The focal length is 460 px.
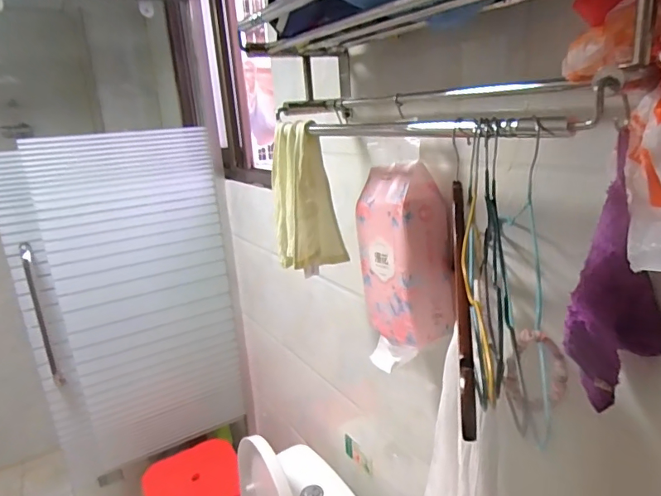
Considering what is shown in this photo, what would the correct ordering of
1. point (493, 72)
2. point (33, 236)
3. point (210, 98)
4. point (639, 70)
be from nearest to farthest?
point (639, 70)
point (493, 72)
point (33, 236)
point (210, 98)

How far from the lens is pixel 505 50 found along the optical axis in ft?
1.827

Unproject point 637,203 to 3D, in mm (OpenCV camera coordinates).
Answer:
(277, -40, 416)

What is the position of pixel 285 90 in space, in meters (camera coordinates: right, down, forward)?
(-0.091, -0.315, 0.927)

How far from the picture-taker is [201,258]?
1498 millimetres

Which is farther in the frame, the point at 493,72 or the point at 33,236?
the point at 33,236

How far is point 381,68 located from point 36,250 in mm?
893

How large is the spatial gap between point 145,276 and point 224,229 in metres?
0.293

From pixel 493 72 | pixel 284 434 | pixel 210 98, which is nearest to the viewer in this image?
pixel 493 72

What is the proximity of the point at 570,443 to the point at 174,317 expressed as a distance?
1.107 metres

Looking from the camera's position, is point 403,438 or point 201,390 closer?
point 403,438

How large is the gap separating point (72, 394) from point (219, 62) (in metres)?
0.933

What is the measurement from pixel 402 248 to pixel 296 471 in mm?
685

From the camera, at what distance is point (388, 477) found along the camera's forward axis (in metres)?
0.945

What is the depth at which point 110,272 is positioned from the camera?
4.197 feet

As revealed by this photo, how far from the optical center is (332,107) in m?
0.754

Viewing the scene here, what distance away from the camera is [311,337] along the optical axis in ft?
3.620

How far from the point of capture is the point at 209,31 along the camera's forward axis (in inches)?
45.31

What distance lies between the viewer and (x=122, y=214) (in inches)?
52.27

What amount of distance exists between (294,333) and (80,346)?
0.567 m

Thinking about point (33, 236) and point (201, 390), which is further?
point (201, 390)

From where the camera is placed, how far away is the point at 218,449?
1.285 meters

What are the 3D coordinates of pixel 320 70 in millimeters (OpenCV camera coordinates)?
(-16, -306, 799)
